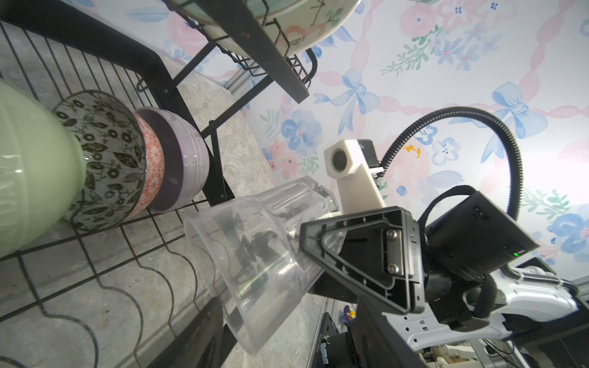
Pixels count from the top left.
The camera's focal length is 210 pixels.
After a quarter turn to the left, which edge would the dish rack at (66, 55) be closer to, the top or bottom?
bottom
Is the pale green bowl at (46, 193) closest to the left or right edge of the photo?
left
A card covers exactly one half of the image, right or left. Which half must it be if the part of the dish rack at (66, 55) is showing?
right
